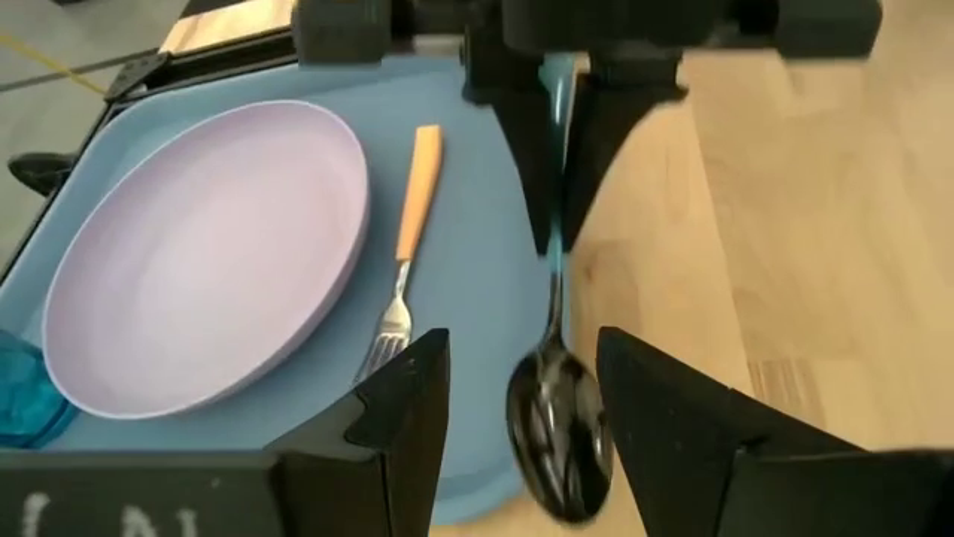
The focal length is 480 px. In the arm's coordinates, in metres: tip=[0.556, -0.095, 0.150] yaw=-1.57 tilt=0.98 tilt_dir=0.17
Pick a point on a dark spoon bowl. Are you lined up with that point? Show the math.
Dark spoon bowl: at (558, 427)
Where the gripper would land, going straight down: (554, 423)
Offset right in the image: about 0.001 m
Offset up in the image: about -0.001 m
Image right, in the arm's axes = (cos(yaw), sin(yaw)) = (cos(-1.57), sin(-1.57)) = (0.001, -1.000)
Image up, in the arm's axes = (-sin(yaw), cos(yaw)) = (1.000, 0.001)
Move = offset right * image right + offset up * image up = 0.001 * (0.001, -1.000) + (-0.001) * (1.000, 0.001) = (-0.001, -0.001) m
Target = tip + move = (0.556, -0.095) + (-0.001, -0.001) = (0.555, -0.096) m
Distance to move = sqrt((-0.001)^2 + (-0.001)^2) = 0.001 m
Lined up (within 0.02 m)? 0.001 < 0.02, so yes
